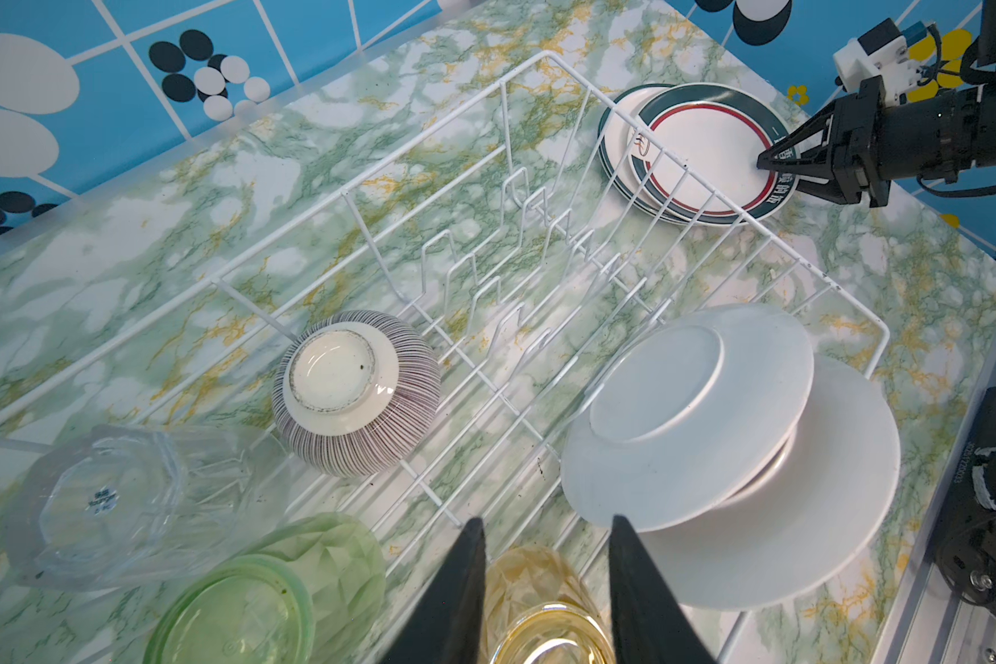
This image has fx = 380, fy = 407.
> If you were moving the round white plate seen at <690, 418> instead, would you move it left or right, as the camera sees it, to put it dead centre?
Left
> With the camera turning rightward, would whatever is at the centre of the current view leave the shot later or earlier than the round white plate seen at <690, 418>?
Earlier
